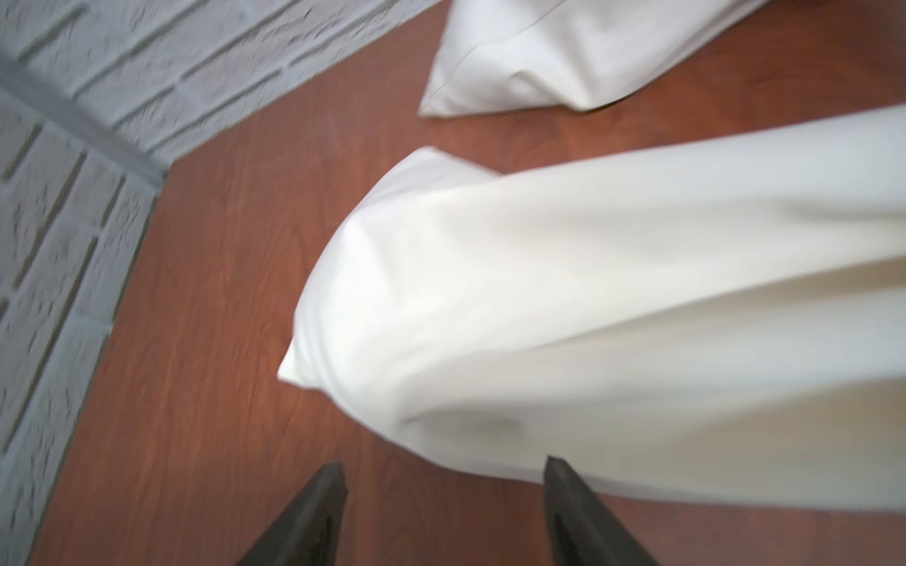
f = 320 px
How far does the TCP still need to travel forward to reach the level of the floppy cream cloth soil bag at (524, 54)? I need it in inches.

8.1 inches

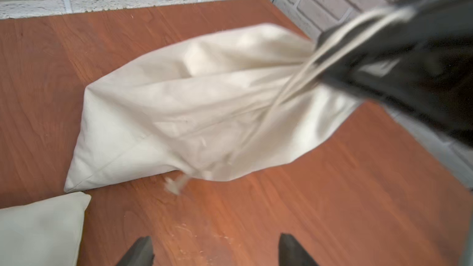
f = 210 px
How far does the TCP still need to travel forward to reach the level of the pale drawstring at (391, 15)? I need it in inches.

1.3 inches

